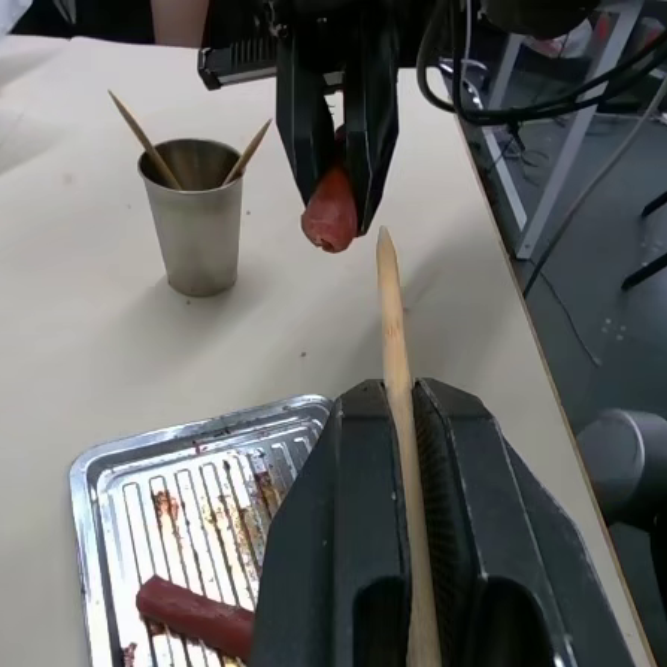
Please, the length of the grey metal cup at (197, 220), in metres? I make the grey metal cup at (197, 220) about 0.097 m.
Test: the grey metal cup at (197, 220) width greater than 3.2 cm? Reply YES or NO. YES
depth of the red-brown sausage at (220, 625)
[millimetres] Somewhere near 230 mm.
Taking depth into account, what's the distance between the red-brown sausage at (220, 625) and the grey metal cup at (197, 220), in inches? Roughly 8.7 in in a straight line.
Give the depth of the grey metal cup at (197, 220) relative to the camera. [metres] The depth is 0.344 m.
